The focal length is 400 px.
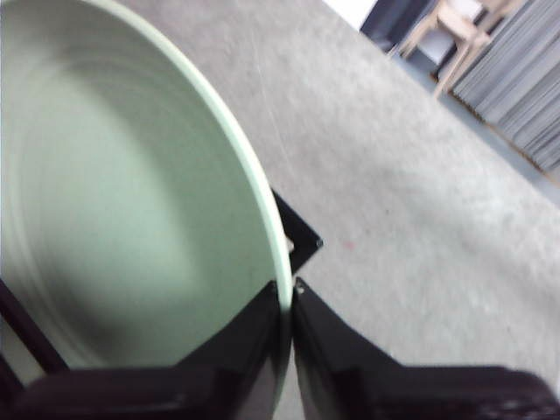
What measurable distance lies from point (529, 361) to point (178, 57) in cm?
47.3

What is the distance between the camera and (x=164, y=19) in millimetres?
511

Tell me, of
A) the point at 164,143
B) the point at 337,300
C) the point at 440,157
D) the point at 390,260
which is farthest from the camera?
the point at 440,157

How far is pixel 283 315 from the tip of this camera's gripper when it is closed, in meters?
0.019

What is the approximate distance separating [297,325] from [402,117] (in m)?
0.600

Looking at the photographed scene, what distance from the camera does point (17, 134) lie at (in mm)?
167

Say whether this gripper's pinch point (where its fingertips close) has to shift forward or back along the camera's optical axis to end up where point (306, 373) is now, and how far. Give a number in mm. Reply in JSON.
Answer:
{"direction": "back", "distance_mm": 34}

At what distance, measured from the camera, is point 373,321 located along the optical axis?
362 mm

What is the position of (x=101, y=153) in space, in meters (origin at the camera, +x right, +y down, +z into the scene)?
(-0.074, -0.023, 0.159)

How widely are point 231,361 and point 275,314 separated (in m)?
0.027

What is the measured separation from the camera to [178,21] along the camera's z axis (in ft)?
1.708

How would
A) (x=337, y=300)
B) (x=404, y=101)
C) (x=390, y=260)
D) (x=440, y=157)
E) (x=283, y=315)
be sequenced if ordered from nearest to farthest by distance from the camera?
(x=283, y=315)
(x=337, y=300)
(x=390, y=260)
(x=440, y=157)
(x=404, y=101)

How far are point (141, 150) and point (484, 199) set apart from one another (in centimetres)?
57.4

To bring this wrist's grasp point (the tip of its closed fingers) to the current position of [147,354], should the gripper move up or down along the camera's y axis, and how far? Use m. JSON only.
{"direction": "down", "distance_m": 0.036}

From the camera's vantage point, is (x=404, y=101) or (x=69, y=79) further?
(x=404, y=101)

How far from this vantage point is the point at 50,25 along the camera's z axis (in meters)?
0.138

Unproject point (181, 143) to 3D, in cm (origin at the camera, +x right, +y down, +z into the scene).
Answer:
(-3.7, -2.4, 14.0)

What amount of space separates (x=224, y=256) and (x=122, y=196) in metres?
0.051

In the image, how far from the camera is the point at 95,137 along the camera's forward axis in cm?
15.8

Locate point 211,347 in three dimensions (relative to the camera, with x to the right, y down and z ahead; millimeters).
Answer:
(-16, 30, 87)

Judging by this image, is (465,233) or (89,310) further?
(465,233)

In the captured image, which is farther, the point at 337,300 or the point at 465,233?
the point at 465,233

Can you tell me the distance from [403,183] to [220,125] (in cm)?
45.2

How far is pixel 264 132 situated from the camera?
1.505 ft

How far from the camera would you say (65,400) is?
0.172 ft

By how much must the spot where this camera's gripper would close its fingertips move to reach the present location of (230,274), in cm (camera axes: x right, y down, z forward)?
(-2.1, -0.3, 1.5)

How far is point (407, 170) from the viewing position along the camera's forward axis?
1.817 feet
